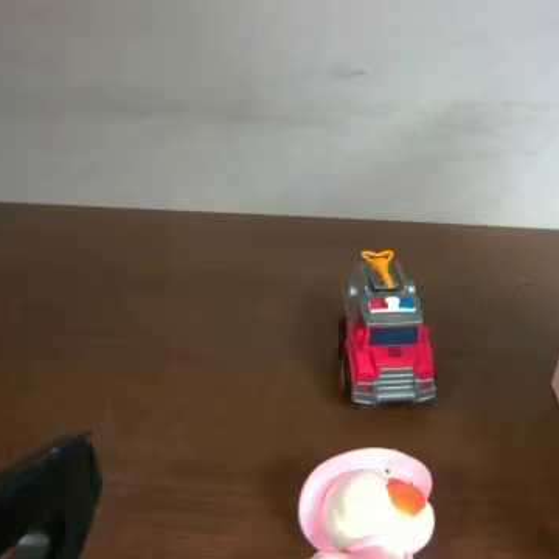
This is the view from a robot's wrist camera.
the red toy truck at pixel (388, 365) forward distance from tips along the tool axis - 8.1 in
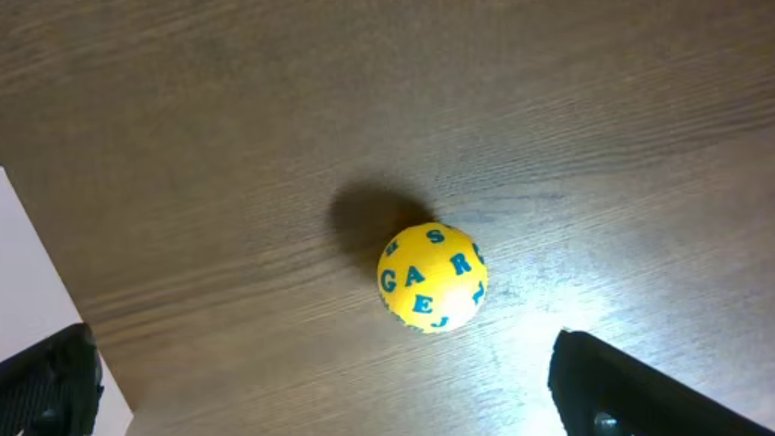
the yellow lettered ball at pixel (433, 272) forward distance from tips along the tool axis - 5.8 in
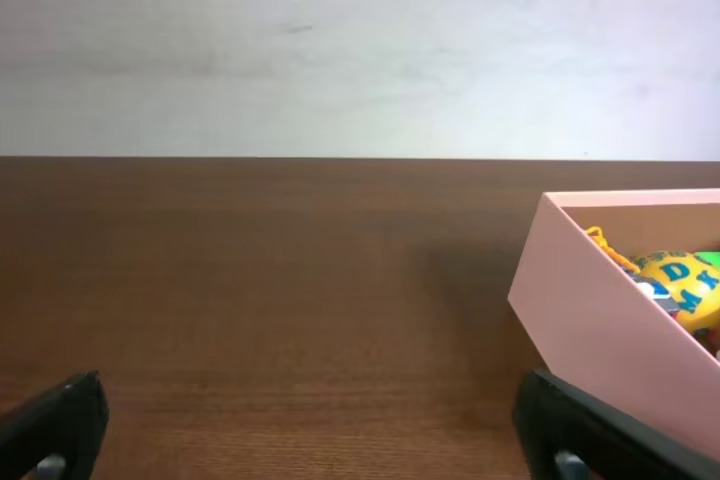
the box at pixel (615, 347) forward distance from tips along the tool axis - 4.9 in
